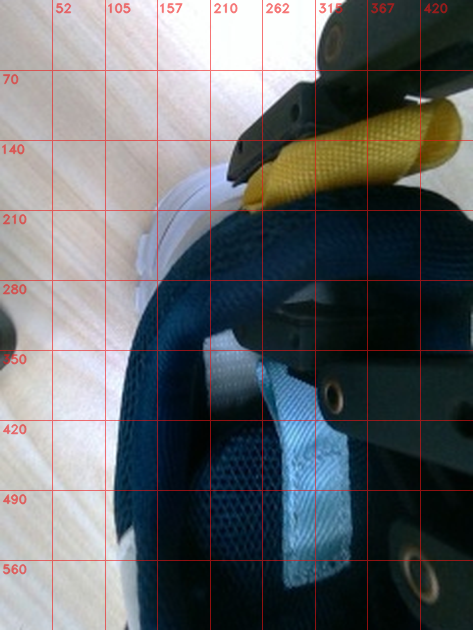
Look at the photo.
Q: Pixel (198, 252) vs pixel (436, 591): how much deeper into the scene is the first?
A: 2.8 cm
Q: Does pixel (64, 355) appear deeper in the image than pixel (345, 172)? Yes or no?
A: yes
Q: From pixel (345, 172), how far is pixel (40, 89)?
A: 13.8 cm
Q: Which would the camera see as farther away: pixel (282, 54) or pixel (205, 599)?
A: pixel (282, 54)
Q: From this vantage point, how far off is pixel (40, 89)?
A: 15.4 cm
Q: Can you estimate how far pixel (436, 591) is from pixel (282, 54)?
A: 17.5 cm
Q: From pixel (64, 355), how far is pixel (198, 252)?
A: 9.3 cm
